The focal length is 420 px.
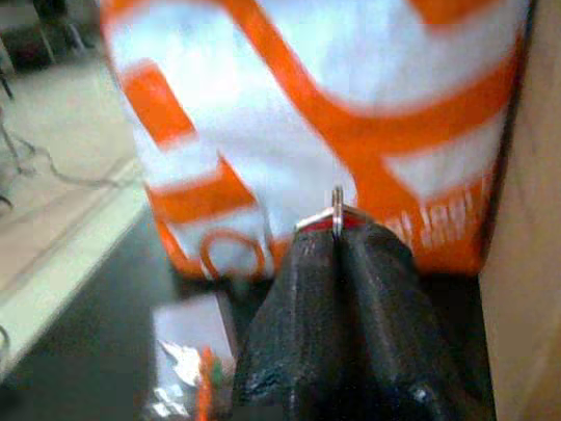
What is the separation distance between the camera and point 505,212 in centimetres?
24.3

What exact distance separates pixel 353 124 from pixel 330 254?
177mm

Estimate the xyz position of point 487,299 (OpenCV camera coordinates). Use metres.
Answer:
(0.140, 0.060, 0.278)

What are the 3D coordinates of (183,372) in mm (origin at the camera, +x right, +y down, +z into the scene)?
(-64, 108, 284)

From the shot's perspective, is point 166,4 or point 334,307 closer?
point 334,307

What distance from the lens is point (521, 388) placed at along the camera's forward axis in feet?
0.64

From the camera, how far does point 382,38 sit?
0.706 feet

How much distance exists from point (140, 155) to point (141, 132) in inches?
0.93

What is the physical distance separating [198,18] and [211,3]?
1.2 centimetres

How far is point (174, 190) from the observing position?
0.32 m

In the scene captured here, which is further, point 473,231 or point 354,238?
point 473,231

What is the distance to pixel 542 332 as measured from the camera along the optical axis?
16.9cm

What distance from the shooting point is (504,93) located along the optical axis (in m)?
0.23

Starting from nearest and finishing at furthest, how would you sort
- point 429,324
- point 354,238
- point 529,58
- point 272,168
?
point 429,324
point 354,238
point 529,58
point 272,168

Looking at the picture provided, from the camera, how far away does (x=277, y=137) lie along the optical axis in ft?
0.86

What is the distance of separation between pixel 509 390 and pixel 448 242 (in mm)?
99

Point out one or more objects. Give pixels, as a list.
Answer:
- key ring (336, 207)

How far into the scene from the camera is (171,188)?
317 millimetres
